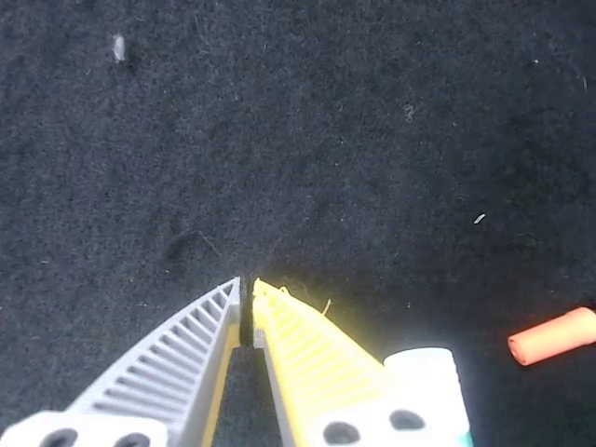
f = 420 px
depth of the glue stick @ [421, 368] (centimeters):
12
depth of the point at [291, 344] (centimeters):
10
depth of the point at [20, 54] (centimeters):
14
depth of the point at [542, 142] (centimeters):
14
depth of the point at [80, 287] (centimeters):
13
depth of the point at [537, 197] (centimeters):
14
